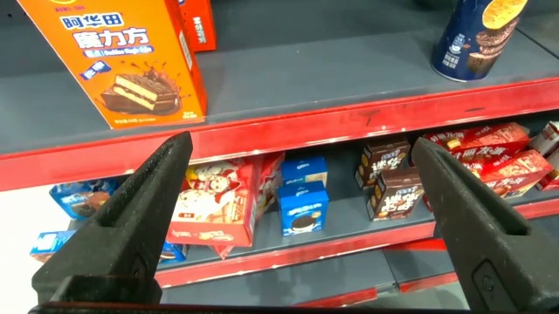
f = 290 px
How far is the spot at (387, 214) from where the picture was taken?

Roughly 65.6 centimeters.

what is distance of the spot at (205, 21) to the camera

35.9 centimeters from the camera.

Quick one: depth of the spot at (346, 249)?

About 68.4 centimeters.

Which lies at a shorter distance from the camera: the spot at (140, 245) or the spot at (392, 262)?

Going with the spot at (140, 245).

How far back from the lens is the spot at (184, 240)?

It's about 48.4 centimeters away.

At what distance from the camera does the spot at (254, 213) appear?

About 49.0 centimeters.

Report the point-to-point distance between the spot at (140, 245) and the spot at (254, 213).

About 41.2 centimeters.

